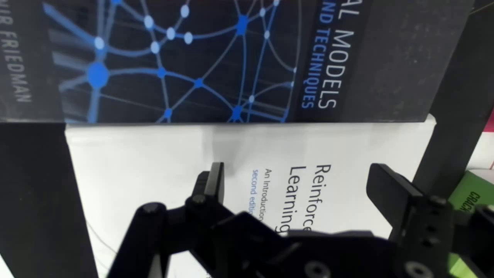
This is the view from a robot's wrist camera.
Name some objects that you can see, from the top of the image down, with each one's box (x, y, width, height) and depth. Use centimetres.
- black book: [0, 0, 472, 123], 11.0 cm
- white book: [66, 116, 369, 162], 18.6 cm

